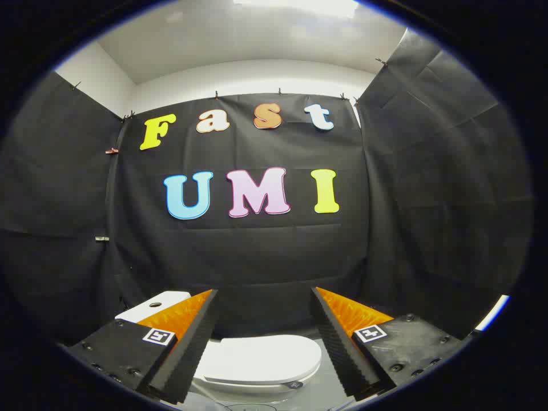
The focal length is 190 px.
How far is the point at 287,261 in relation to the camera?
1.009 metres

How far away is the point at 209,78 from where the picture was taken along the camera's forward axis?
1.557 metres

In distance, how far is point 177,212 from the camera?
0.974 meters

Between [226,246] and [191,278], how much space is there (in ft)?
1.009

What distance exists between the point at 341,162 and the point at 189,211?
1054 mm

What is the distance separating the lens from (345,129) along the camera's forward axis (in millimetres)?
1345

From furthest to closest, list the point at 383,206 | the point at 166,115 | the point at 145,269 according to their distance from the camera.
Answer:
the point at 166,115 → the point at 383,206 → the point at 145,269

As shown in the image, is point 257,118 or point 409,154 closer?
point 409,154

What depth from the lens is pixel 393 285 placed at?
849mm

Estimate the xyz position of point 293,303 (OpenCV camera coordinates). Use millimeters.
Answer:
(122, 671, 978)

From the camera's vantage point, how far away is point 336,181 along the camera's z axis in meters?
1.177

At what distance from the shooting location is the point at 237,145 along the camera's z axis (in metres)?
1.182

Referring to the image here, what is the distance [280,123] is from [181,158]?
0.774 m

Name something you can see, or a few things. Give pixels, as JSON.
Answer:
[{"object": "grey floor strip", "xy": [320, 393]}]

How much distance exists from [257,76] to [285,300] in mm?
2356

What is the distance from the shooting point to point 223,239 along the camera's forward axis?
0.980m

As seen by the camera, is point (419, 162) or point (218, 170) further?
point (218, 170)

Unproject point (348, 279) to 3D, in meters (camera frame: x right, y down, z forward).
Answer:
(0.490, 0.546, 1.058)
